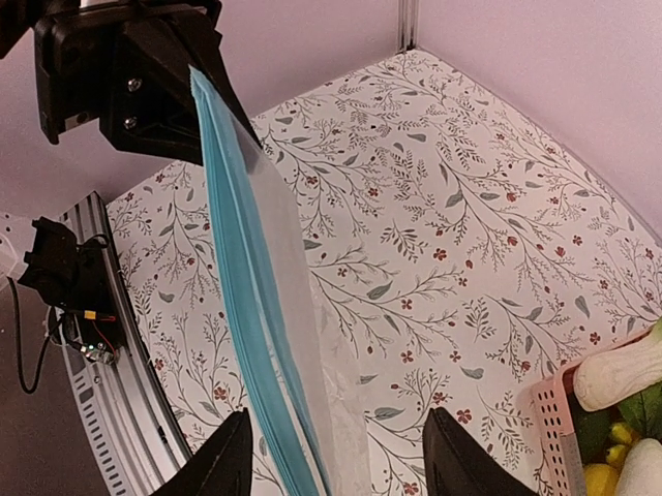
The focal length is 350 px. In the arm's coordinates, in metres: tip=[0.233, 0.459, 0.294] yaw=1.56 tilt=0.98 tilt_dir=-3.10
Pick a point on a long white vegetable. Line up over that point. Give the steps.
Long white vegetable: pixel (610, 376)
Where the gripper would land: (359, 432)
Gap right in the picture: about 0.222 m
Gap up in the picture: about 0.011 m
Picture right, in the arm's axes = (cos(yaw), sin(yaw)) = (cos(1.56), sin(1.56)) = (0.011, 1.000)
Picture up, in the arm's axes = (-sin(yaw), cos(yaw)) = (-1.000, 0.011)
Move = gap right * picture right + gap up * picture up = 0.222 * (0.011, 1.000) + 0.011 * (-1.000, 0.011) = (-0.009, 0.222) m
New position = tip + move = (0.233, 0.459) + (-0.009, 0.222) = (0.224, 0.681) m
Length of the move = sqrt((-0.009)^2 + 0.222^2) = 0.222 m
Already lined up (within 0.02 m)? 0.222 >= 0.02, so no
